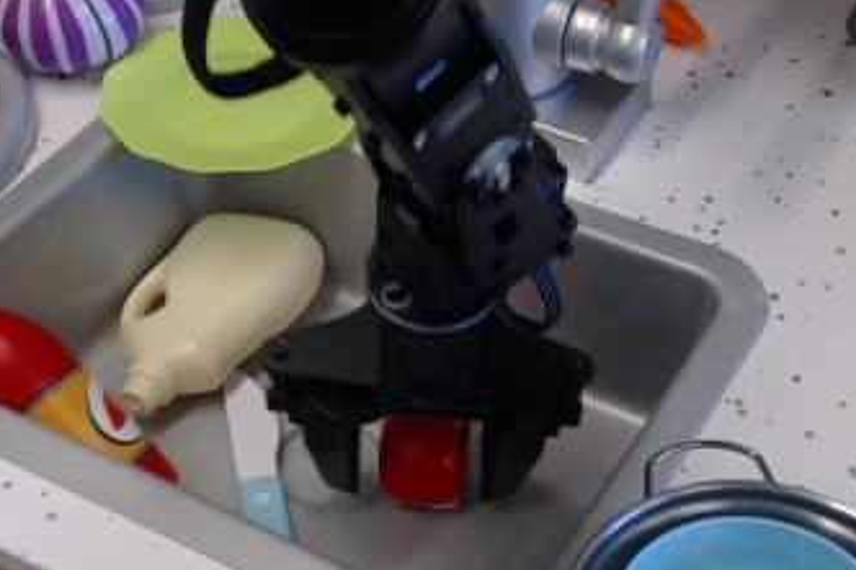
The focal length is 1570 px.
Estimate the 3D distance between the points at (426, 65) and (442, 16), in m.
0.035
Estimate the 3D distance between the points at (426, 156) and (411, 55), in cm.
4.9
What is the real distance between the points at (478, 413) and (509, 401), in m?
0.012
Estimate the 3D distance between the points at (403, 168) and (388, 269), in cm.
7.8
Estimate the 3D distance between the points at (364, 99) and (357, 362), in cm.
15.1
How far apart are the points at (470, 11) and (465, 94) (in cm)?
1.9
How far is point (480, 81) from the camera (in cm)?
35.3
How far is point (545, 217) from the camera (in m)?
0.415
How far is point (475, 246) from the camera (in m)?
0.398
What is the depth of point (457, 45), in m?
0.347
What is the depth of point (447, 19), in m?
0.312
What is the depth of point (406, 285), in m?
0.436
